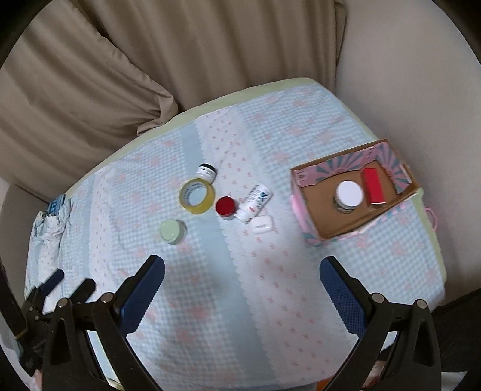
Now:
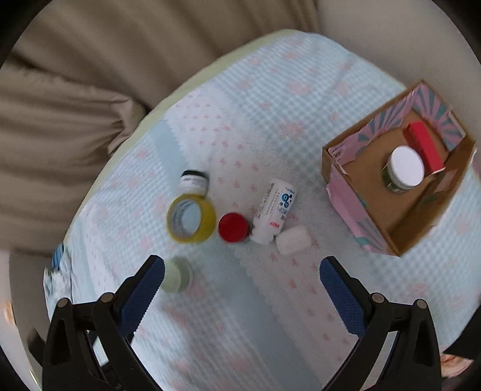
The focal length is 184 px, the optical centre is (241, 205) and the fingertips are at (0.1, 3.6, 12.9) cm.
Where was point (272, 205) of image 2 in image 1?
[253, 197]
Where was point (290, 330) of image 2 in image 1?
[245, 288]
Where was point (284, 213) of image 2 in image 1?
[259, 204]
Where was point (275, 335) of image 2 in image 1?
[233, 290]
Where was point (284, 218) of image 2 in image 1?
[259, 208]
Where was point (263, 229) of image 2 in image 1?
[244, 211]
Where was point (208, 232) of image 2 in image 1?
[206, 208]
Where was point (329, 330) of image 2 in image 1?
[274, 294]
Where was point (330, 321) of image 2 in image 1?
[275, 287]
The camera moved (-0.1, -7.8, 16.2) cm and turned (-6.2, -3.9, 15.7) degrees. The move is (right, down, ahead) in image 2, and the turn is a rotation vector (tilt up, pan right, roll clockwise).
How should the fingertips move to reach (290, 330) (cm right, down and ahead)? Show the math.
Same point in image 1: (245, 288)
Lens distortion: too large to triangulate
Depth by eye ≈ 25.3 cm
Right of the camera ≈ 8.4 cm
Down from the camera ≈ 21.4 cm
From the fingertips = (right, down, depth) - fingertips = (8.4, 21.4, 25.3) - (0.1, 3.6, 12.9) = (8.3, 17.8, 12.4) cm
Between the fingers? no
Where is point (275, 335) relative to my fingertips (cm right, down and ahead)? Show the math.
Same point in image 1: (233, 290)
Lens distortion: too large to triangulate
Depth by eye ≈ 25.9 cm
Right of the camera ≈ 5.9 cm
Down from the camera ≈ 22.8 cm
From the fingertips = (right, down, depth) - fingertips = (5.9, 22.8, 25.9) - (0.1, 3.6, 12.9) = (5.8, 19.2, 13.0) cm
Between the fingers? no
